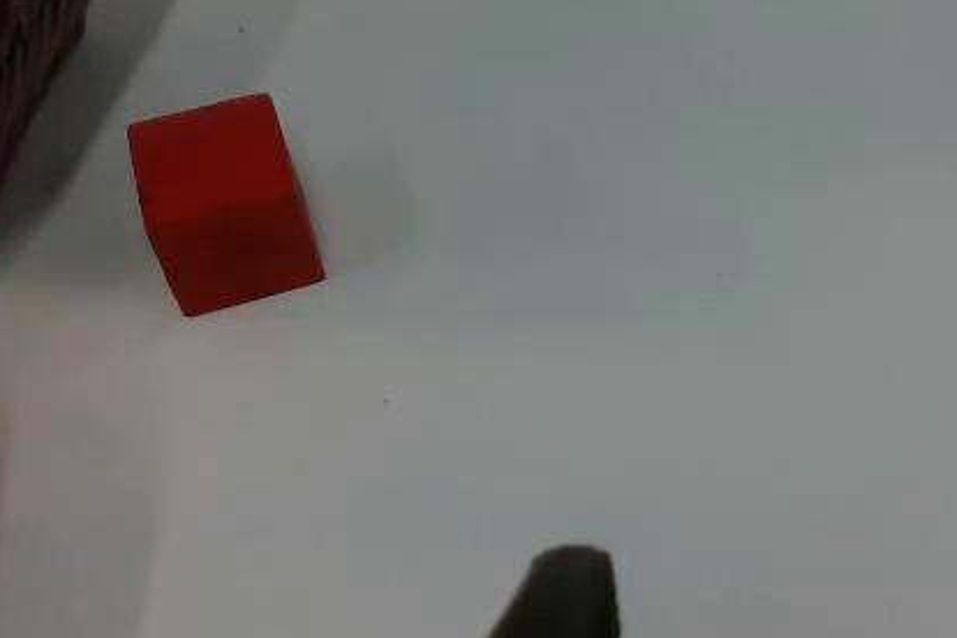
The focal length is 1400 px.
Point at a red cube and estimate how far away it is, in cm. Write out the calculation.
Pixel: (225, 202)
Endpoints: (194, 109), (250, 302)
Apparent size = √((250 - 194)² + (302 - 109)²) = 201 px
True size ≈ 6.8 cm
Depth = focal length × true size / apparent size = 1400 × 6.8 / 201 = 47.4 cm
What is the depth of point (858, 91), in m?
0.554
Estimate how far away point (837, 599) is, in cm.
41.6
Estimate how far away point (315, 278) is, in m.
0.495
